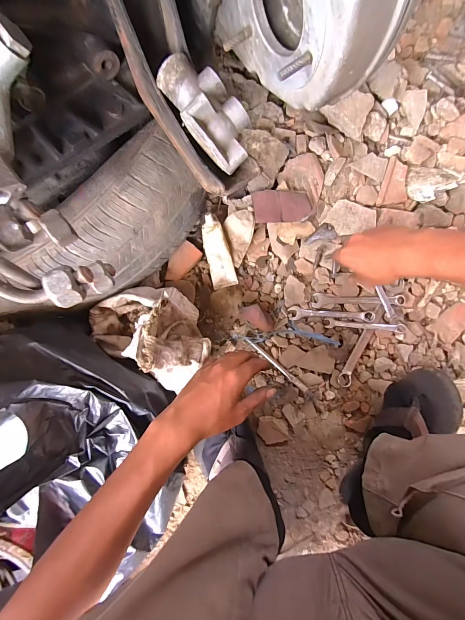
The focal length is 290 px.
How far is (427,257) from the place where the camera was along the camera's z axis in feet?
1.026

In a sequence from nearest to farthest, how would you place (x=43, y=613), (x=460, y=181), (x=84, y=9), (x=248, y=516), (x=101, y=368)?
1. (x=43, y=613)
2. (x=84, y=9)
3. (x=248, y=516)
4. (x=101, y=368)
5. (x=460, y=181)

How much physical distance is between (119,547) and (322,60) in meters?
0.465

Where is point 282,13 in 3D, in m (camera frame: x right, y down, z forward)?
(0.048, -0.285, 0.282)

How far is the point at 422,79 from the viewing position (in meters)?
0.522

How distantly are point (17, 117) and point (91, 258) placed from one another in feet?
0.529

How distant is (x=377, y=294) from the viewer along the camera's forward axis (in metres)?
0.506

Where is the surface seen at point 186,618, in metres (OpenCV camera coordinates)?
(-0.034, 0.224, 0.214)

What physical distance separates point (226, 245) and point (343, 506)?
502 millimetres

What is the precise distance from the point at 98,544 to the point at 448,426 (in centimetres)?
51.8

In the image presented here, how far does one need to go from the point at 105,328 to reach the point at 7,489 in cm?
23.3

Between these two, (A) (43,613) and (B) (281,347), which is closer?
(A) (43,613)

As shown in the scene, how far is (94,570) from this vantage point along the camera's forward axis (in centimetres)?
26.5

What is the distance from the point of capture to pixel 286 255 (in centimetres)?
53.1

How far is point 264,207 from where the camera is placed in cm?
50.4

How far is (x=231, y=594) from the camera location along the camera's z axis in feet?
0.850

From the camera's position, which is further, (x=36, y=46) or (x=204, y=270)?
(x=204, y=270)

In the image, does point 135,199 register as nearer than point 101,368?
Yes

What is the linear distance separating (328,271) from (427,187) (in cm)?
21.6

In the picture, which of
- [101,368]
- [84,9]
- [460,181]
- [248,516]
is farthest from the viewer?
[460,181]

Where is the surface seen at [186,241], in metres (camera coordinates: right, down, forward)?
(-0.082, -0.122, 0.523)

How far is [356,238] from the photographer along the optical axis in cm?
40.9

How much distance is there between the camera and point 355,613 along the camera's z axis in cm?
31.2
